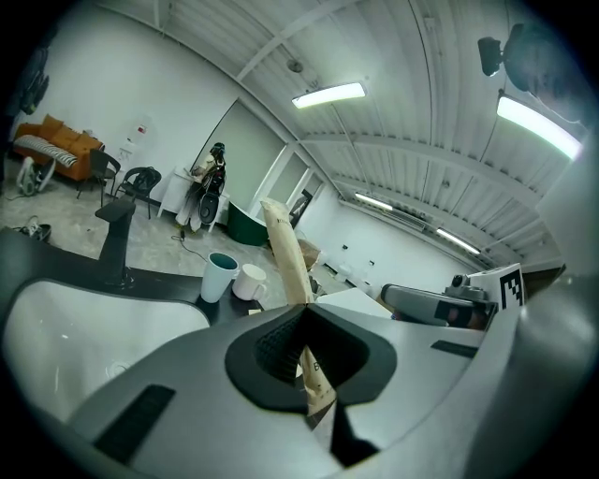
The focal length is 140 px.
Work out how far point [343, 155] is from point [284, 128]. (Unit: cm) Answer in a sentence. From point [343, 155] to point [284, 128] it is 156 cm.
How far from the camera would you say point [426, 236] is? (Unit: cm) Answer in a sentence. Relative to the camera, point [426, 236] sits at a depth of 341 cm.
what depth is point [332, 297] at
(Unit: cm) Answer in a sentence. Measured from the camera, point [332, 297] is 136 cm away.
point [400, 212] further from lens than point [229, 177]
Answer yes or no. yes
distance from camera to point [343, 155]? (Unit: cm) Answer in a sentence. From the viewpoint of this photo, point [343, 155] is 311 cm away.
What's the camera depth reading for point [284, 128]? (Unit: cm) Answer in a sentence. The distance from the camera to point [284, 128] is 291 cm.
For this image, determine the depth of point [245, 242]. (Unit: cm) Answer in a sentence. The camera's distance to point [245, 242] comes out to 296 cm.
